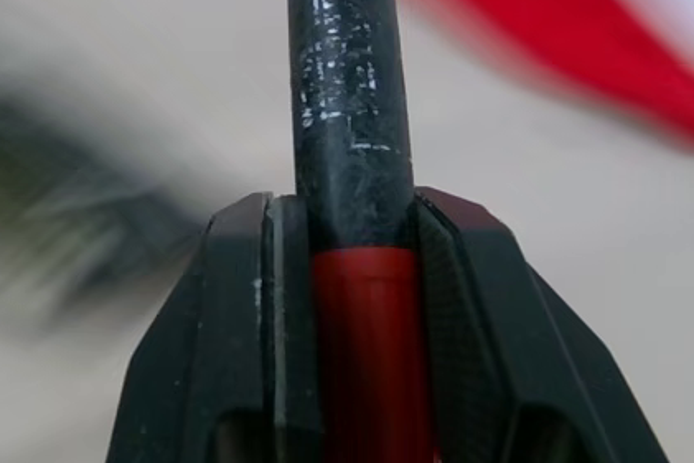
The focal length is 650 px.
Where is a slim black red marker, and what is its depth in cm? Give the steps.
Pixel: (348, 93)
Endpoints: (296, 163), (409, 153)
Size in the image = √((409 - 296)² + (163 - 153)²) = 113 px
Real size ≈ 1.6 cm
Distance = focal length · real size / size in the image = 650 · 1.6 / 113 = 9.2 cm
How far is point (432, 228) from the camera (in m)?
0.080
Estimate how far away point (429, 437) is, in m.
0.075
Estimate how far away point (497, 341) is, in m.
0.062
